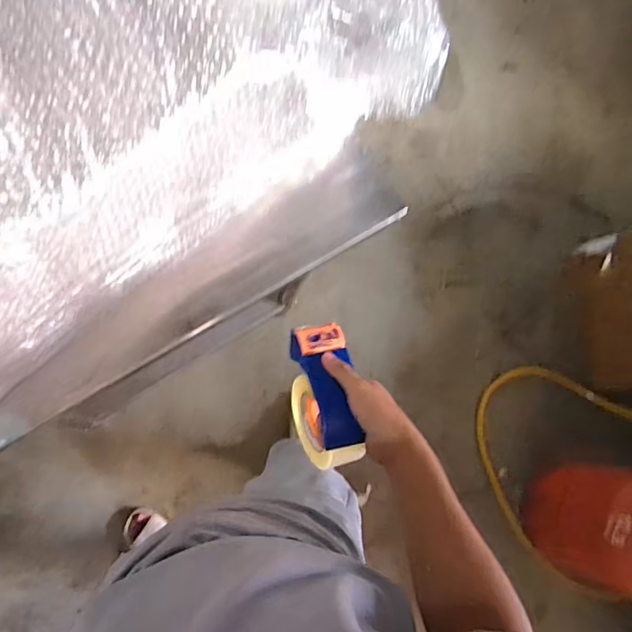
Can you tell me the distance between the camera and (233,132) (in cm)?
51.4

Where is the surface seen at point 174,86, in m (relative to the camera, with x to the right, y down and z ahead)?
(-0.123, -0.190, 0.444)

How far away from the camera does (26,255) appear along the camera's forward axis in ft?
1.357

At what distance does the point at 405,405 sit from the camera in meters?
1.539

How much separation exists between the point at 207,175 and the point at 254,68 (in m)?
0.112

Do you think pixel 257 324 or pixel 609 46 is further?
pixel 609 46

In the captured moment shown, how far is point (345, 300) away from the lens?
152.8cm

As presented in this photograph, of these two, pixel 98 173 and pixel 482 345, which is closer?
pixel 98 173

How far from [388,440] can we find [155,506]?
3.140 ft

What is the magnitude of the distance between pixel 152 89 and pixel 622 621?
1710mm

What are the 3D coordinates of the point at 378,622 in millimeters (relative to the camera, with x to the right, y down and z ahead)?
(55, 280, 431)

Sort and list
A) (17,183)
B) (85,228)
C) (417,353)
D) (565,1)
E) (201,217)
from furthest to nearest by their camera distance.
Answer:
(565,1)
(417,353)
(201,217)
(85,228)
(17,183)

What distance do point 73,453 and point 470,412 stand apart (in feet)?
3.732

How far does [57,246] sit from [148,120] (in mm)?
134

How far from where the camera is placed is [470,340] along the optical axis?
1632mm

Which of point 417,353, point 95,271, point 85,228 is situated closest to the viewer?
point 85,228

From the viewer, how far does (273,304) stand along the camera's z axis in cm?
133.7

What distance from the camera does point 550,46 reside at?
1.898 m

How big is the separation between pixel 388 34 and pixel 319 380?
367mm

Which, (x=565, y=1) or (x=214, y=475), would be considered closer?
(x=214, y=475)

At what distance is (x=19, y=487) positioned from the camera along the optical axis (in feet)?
3.968

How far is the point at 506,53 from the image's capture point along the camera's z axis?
6.306 ft

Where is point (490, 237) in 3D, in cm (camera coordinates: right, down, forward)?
(55.6, -23.5, 174.8)
